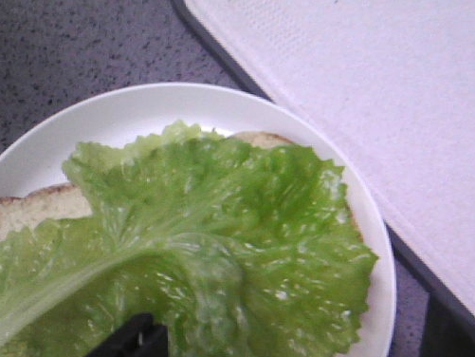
Prompt: If this photo were flipped vertically, top to bottom, would the lettuce at (220, 235) be on the right or left side of the bread at (7, 215)?
Response: right

Prompt: Knock the bread at (7, 215) into the lettuce at (220, 235): which way does the lettuce at (220, 235) go on camera, left or right?
Response: right

